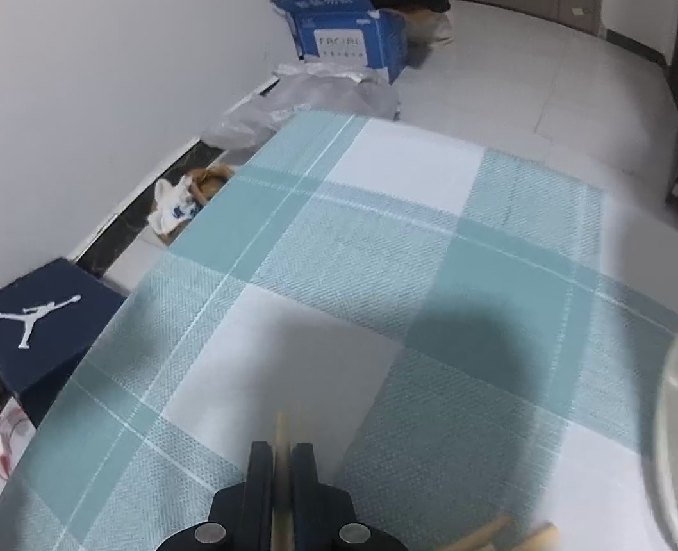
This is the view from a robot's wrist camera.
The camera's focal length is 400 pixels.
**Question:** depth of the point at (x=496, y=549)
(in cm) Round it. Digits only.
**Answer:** 9

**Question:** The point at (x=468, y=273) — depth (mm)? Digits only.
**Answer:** 143

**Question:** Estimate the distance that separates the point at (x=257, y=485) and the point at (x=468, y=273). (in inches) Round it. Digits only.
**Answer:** 4

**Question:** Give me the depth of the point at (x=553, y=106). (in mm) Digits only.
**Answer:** 1005

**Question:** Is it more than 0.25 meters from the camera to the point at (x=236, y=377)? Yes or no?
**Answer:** No.

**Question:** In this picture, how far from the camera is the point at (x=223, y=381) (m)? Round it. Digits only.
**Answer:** 0.13

